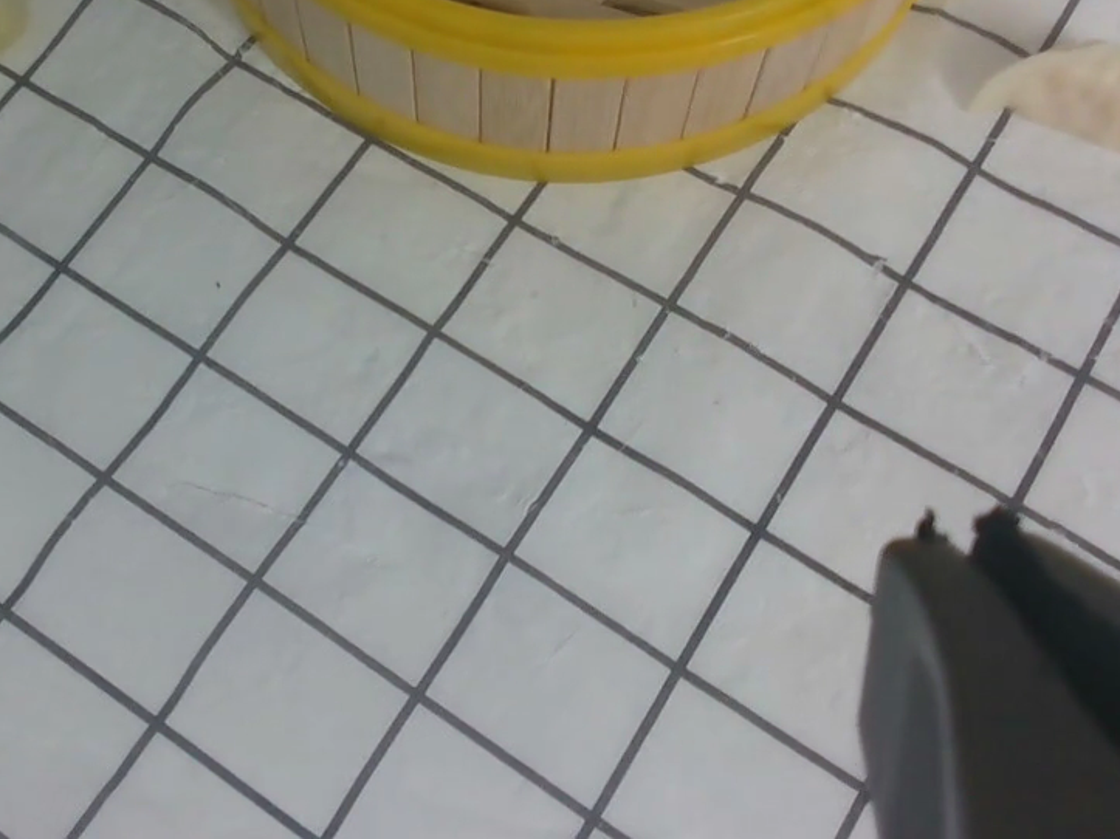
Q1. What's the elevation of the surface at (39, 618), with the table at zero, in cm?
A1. Its height is 0.0 centimeters.

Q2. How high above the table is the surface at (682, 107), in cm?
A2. Its height is 3.2 centimeters.

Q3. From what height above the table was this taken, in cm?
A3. The camera is at 34.2 centimeters.

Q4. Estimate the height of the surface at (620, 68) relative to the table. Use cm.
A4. It's 5.5 centimeters up.

